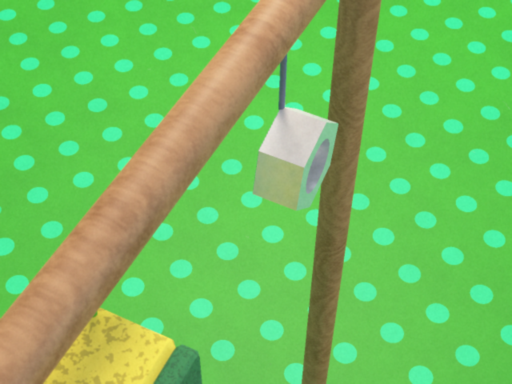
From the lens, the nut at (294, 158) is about 30 centimeters away.
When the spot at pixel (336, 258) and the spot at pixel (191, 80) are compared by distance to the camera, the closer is the spot at pixel (336, 258).
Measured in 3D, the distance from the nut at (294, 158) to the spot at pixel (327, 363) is 29 centimeters.
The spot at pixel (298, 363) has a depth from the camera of 73 centimeters.
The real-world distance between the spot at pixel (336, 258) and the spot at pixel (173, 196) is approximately 25 centimeters.
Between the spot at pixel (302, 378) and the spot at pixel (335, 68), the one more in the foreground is the spot at pixel (335, 68).
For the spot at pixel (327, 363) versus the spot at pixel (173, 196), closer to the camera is the spot at pixel (173, 196).
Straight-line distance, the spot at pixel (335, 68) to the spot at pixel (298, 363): 41 centimeters.
